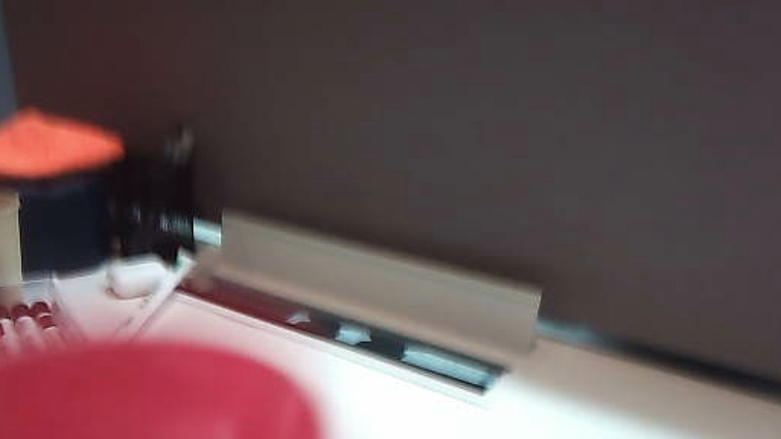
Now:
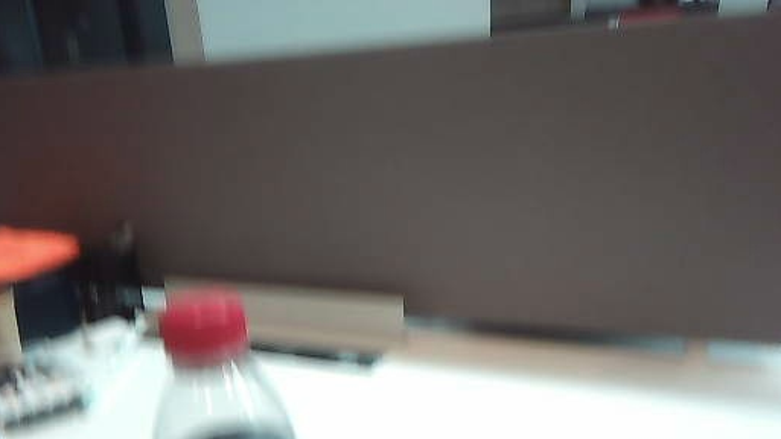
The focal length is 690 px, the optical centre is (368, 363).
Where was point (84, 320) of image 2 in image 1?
[116, 252]
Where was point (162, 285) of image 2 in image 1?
[218, 221]
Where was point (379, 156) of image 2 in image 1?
[555, 83]
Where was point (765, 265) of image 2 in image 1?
out of view
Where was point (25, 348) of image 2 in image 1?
[27, 273]
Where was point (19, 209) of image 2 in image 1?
[65, 95]
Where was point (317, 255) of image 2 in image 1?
[431, 213]
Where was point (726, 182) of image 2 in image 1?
out of view
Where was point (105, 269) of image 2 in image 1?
[154, 183]
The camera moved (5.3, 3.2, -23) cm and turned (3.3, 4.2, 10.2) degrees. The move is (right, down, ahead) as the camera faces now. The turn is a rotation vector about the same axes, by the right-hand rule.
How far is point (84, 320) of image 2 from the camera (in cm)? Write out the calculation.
Same point in image 1: (116, 252)
Lens distortion: small
Without the rotation = (116, 252) rotated by (-3.3, -4.2, -10.2) degrees = (46, 341)
Parallax in x = 46 - 84 = -38 px
Pixels from centre = 46 - 368 = -322 px
Depth = (focal length × move right - pixels from centre × move ahead) / parallax = (690 × 5.3 - (-322) × (-23)) / (-38) = (3657 - 7406) / (-38) = -3749 / (-38) = 98.7 cm
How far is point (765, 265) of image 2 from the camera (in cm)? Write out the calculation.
Same point in image 1: out of view, so can't triangulate
Depth ≈ 65.9 cm
